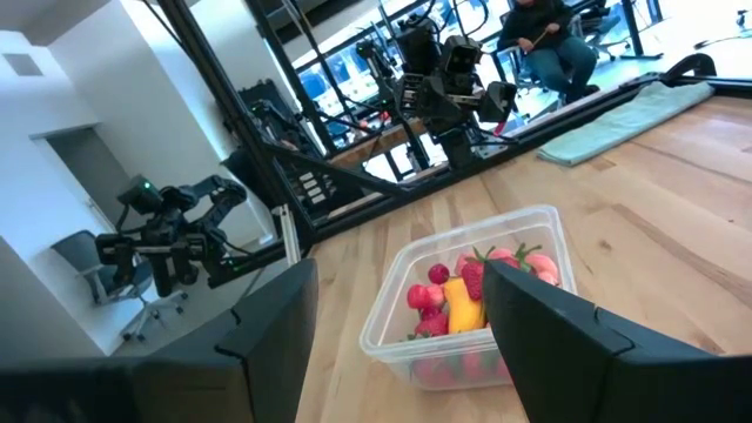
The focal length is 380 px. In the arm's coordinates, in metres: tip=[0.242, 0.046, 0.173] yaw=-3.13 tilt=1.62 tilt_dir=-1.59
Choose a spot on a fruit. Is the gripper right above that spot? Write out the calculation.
Fruit: at (440, 270)
Going straight down, the gripper lands: below the image
Error right in the image ≈ -0.007 m
Error up in the image ≈ 0.271 m
Image right, in the arm's axes = (cos(yaw), sin(yaw)) = (cos(-3.13), sin(-3.13)) = (-1.000, -0.012)
Image up, in the arm's axes = (-sin(yaw), cos(yaw)) = (0.012, -1.000)
Move = error right * image right + error up * image up = -0.007 * (-1.000, -0.012) + 0.271 * (0.012, -1.000) = (0.010, -0.271) m
Target = tip + move = (0.242, 0.046) + (0.010, -0.271) = (0.252, -0.225) m
Distance to move = sqrt(0.010^2 + (-0.271)^2) = 0.271 m
Lined up (within 0.02 m)? 0.271 >= 0.02, so no
